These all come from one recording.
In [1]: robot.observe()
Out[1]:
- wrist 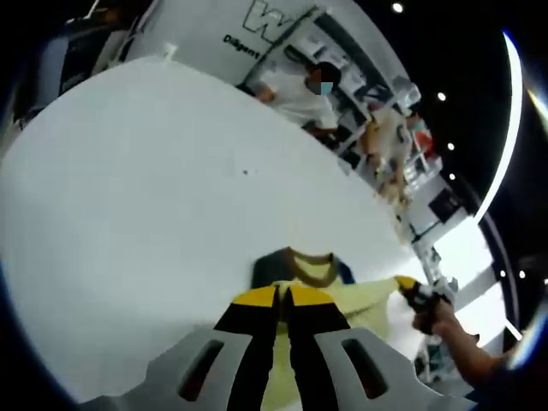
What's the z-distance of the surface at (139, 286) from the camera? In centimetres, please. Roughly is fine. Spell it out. thirteen centimetres
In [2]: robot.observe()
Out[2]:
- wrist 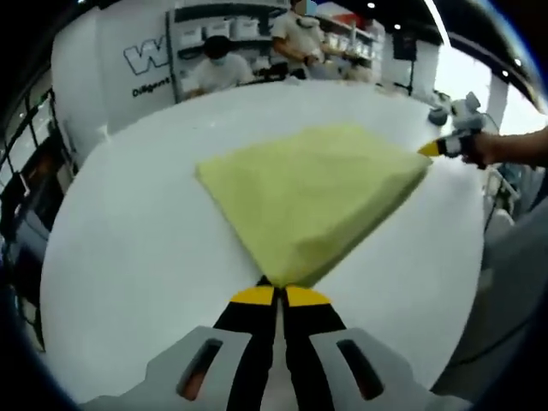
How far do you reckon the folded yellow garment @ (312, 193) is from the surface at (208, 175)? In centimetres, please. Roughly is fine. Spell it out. fifteen centimetres
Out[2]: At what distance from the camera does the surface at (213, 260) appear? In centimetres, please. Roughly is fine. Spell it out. sixteen centimetres
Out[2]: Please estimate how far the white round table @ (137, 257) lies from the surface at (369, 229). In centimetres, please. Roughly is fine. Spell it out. twenty-six centimetres
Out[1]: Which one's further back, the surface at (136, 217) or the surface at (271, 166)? the surface at (271, 166)
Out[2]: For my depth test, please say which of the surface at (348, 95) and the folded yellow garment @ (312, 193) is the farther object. the surface at (348, 95)
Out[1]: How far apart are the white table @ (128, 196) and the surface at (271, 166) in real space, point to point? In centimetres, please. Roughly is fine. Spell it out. twenty-eight centimetres
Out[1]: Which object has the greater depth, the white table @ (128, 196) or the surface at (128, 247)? the white table @ (128, 196)
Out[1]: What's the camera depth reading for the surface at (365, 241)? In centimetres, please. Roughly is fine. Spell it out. forty-four centimetres
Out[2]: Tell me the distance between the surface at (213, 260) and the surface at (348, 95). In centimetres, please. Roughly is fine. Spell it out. ninety-three centimetres
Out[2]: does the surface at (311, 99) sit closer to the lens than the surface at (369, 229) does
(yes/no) no
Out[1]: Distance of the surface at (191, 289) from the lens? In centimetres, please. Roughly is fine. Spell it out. seventeen centimetres
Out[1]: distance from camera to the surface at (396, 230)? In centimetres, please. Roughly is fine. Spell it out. seventy centimetres
